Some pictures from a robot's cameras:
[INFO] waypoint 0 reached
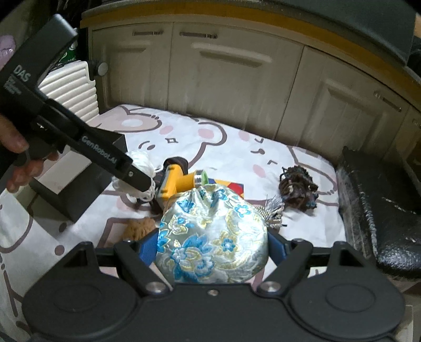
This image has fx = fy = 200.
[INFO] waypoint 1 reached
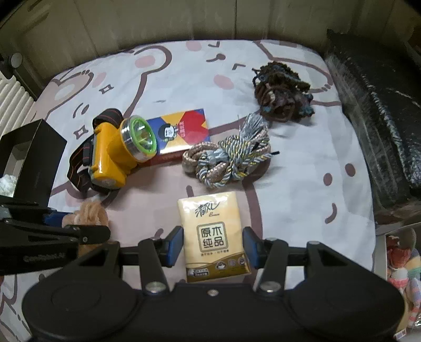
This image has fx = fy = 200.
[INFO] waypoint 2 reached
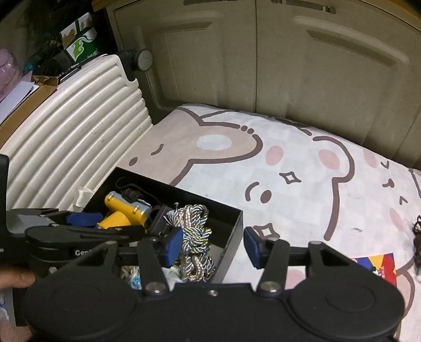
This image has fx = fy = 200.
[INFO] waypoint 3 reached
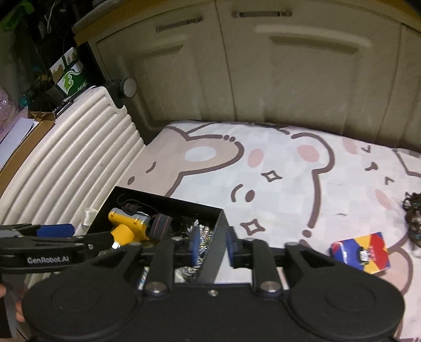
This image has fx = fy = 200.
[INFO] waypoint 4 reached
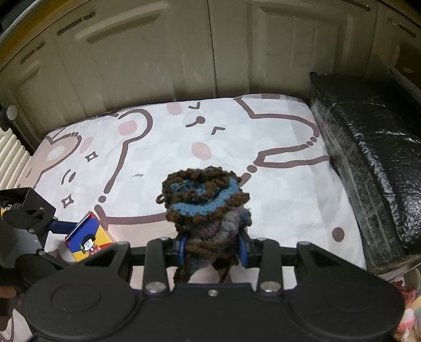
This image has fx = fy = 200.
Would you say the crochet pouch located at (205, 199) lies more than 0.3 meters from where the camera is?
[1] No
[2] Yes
[1]
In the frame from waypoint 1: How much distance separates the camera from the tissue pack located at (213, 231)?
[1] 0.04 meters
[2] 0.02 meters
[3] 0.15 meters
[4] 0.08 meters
[3]
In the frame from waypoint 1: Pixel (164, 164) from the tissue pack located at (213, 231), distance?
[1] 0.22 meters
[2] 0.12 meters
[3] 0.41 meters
[2]
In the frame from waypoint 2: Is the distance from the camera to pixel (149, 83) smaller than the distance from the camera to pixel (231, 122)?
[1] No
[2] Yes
[1]
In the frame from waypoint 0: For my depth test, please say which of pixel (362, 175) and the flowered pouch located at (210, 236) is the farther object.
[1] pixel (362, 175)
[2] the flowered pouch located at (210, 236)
[1]
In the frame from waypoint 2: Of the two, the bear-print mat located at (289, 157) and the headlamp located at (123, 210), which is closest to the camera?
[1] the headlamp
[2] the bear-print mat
[1]
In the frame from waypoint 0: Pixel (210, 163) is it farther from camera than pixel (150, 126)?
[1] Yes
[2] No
[2]
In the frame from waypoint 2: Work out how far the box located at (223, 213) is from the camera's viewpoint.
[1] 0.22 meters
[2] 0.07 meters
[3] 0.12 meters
[1]
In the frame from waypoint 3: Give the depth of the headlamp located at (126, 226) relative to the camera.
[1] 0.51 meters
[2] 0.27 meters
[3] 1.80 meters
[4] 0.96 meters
[2]
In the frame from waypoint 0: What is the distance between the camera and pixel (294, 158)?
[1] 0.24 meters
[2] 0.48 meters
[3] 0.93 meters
[2]
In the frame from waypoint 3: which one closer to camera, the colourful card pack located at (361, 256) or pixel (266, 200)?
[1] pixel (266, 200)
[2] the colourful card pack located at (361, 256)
[2]
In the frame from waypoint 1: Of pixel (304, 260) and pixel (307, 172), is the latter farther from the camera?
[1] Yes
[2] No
[1]
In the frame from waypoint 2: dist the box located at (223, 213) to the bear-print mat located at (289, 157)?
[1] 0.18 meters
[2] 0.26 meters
[1]
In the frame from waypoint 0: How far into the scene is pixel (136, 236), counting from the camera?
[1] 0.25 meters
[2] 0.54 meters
[1]
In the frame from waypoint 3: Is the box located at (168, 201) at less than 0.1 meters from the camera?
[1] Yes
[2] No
[2]
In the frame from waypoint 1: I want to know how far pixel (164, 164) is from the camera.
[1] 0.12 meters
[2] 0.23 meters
[2]
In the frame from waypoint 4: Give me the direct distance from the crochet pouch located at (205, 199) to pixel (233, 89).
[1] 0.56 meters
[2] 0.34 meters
[2]
